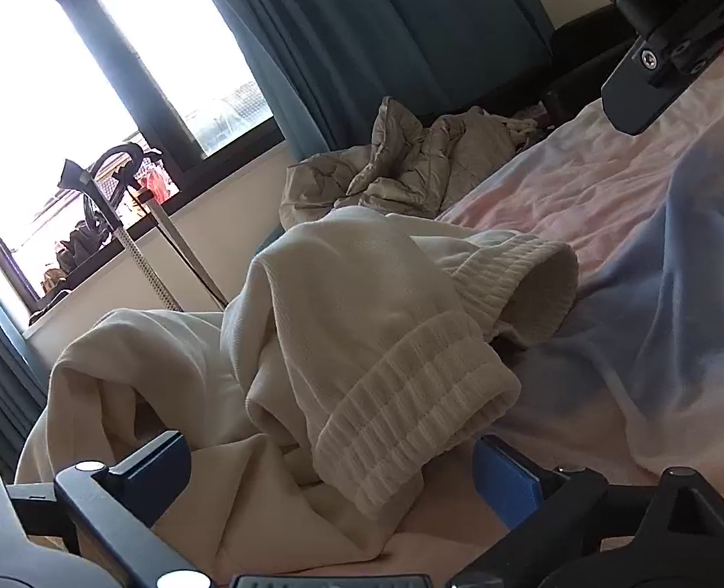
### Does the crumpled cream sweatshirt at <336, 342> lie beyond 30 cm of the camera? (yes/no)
no

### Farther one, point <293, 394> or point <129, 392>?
point <129, 392>

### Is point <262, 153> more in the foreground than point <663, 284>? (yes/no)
no

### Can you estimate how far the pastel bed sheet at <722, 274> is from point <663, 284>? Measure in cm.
4.1 cm

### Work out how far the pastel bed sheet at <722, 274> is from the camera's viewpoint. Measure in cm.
23.7 cm

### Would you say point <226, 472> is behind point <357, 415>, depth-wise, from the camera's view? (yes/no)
yes

